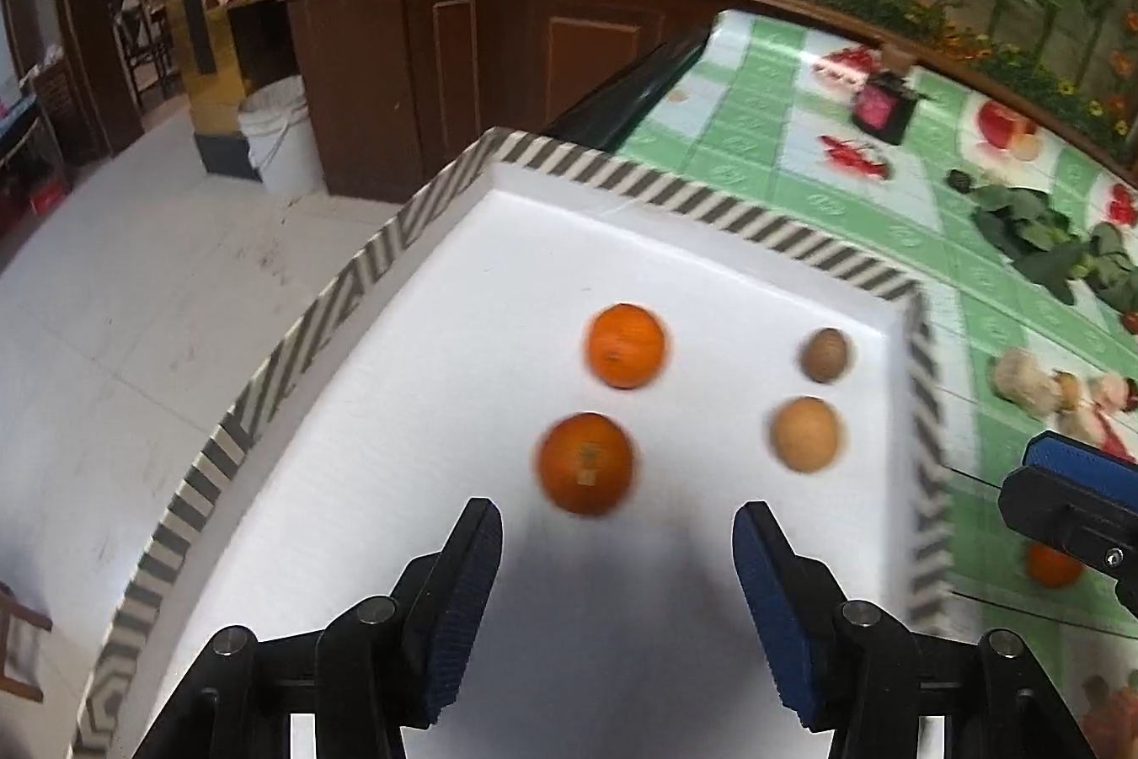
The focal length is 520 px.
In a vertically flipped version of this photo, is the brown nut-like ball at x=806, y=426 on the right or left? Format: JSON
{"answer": "right"}

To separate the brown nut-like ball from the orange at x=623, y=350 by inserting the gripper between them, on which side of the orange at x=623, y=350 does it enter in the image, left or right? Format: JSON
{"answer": "right"}

